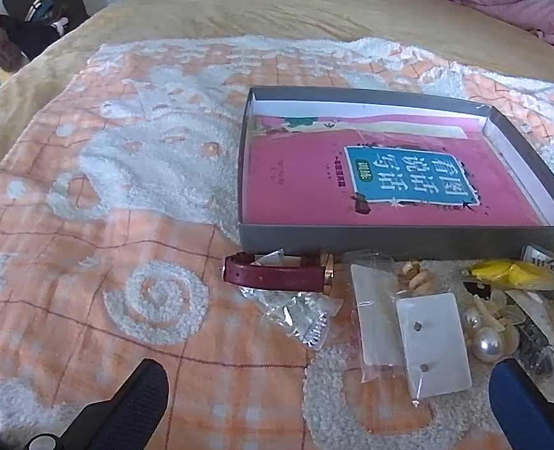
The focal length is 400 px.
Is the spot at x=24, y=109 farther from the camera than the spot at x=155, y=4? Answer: No
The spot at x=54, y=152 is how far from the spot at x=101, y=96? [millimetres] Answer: 138 mm
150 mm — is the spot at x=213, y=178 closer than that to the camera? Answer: No
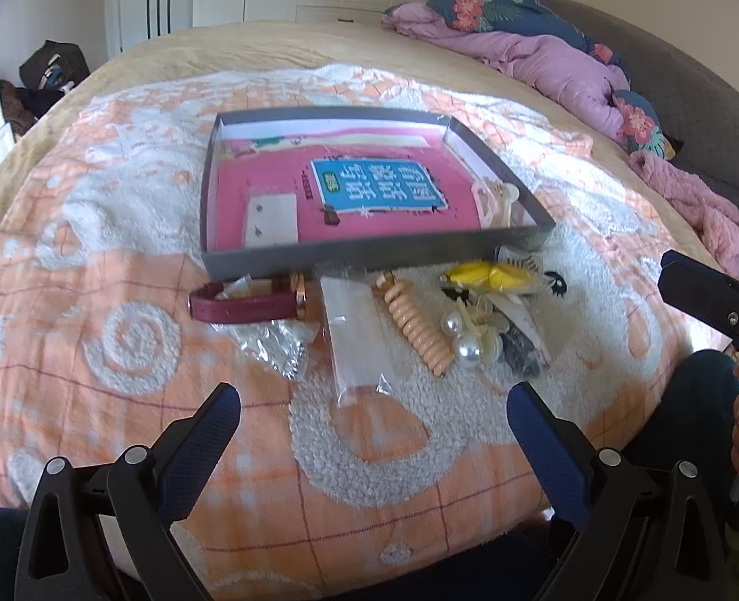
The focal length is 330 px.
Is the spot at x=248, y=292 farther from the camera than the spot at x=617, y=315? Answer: No
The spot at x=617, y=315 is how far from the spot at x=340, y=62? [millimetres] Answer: 755 mm
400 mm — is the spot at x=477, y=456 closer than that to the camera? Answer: Yes
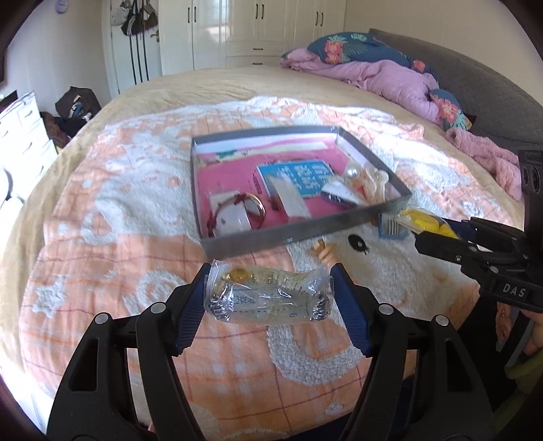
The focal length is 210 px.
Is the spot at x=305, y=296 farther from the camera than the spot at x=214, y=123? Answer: No
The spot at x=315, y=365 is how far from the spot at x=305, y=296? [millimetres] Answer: 109 mm
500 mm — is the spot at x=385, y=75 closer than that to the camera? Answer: No
